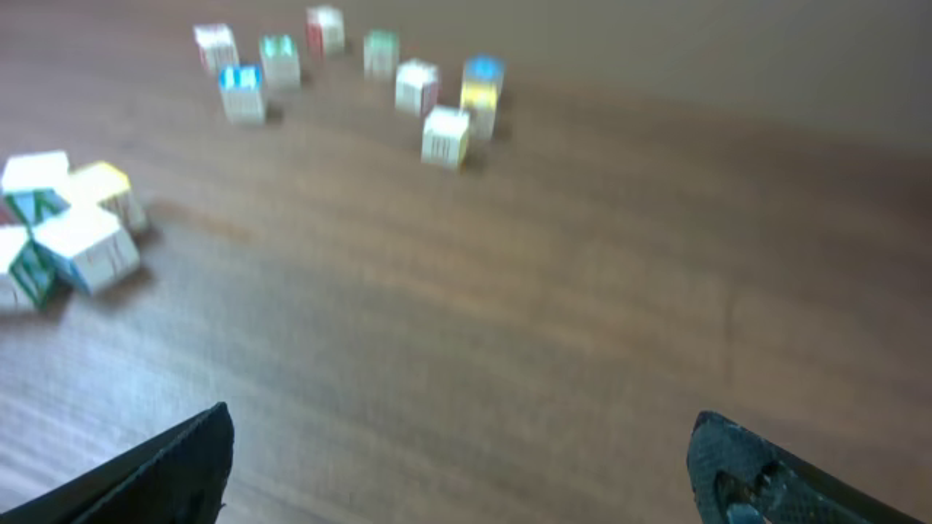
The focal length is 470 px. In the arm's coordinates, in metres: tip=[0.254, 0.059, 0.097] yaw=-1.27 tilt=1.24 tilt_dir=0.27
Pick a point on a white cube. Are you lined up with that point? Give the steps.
White cube: pixel (34, 172)
Spot straight below the gripper: below the image
Error right in the image ≈ -0.245 m
Error up in the image ≈ 0.187 m
Image right, in the arm's axes = (cos(yaw), sin(yaw)) = (cos(-1.27), sin(-1.27)) = (0.296, -0.955)
Image up, in the arm's axes = (-sin(yaw), cos(yaw)) = (0.955, 0.296)
Move = error right × image right + error up × image up = -0.245 × (0.296, -0.955) + 0.187 × (0.955, 0.296) = (0.106, 0.289) m
Target = tip + move = (0.254, 0.059) + (0.106, 0.289) = (0.360, 0.348) m
Distance to move = √(0.106² + 0.289²) = 0.308 m
Lined up (within 0.02 m)? 0.308 ≥ 0.02, so no
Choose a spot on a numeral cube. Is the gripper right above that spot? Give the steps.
Numeral cube: pixel (418, 73)
Spot straight below the gripper: below the image
Error right in the image ≈ -0.035 m
Error up in the image ≈ 0.381 m
Image right, in the arm's axes = (cos(yaw), sin(yaw)) = (cos(-1.27), sin(-1.27)) = (0.296, -0.955)
Image up, in the arm's axes = (-sin(yaw), cos(yaw)) = (0.955, 0.296)
Move = error right × image right + error up × image up = -0.035 × (0.296, -0.955) + 0.381 × (0.955, 0.296) = (0.353, 0.146) m
Target = tip + move = (0.254, 0.059) + (0.353, 0.146) = (0.607, 0.205) m
Distance to move = √(0.353² + 0.146²) = 0.382 m
Lined up (within 0.02 m)? 0.382 ≥ 0.02, so no
